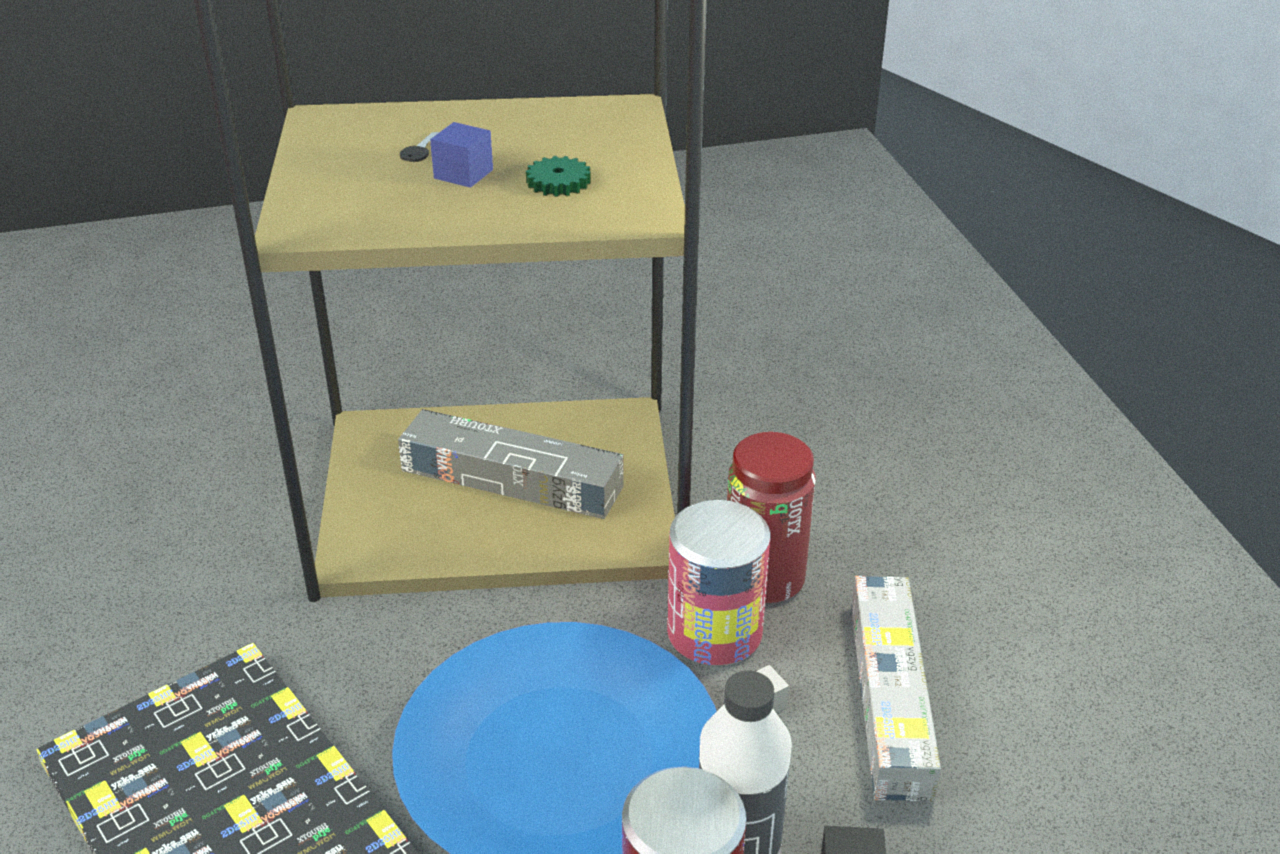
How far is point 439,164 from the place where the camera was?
3.394 ft

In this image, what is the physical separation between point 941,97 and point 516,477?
2.838 meters

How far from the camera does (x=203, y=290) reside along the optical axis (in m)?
1.520

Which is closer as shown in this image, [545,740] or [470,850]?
[470,850]

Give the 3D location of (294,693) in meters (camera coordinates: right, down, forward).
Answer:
(-0.258, 0.199, 1.072)

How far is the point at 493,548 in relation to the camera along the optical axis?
1.178 m

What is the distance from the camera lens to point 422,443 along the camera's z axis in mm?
1229

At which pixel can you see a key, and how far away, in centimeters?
(417, 150), 107.4 centimeters

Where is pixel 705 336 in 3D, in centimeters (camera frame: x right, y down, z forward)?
(6.6, -9.2, 145.4)

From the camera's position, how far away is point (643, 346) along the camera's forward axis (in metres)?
1.439

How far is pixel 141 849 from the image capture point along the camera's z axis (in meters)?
0.941

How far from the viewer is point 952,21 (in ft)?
11.955

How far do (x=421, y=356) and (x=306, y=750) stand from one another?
0.512 meters

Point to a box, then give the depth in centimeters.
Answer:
[512, 463], 120.8 centimeters

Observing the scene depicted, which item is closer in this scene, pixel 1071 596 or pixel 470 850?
pixel 470 850

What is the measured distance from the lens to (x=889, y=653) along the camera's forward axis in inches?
41.59

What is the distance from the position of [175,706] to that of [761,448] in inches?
18.59

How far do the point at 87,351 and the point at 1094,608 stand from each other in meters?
0.982

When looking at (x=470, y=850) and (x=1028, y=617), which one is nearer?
(x=470, y=850)
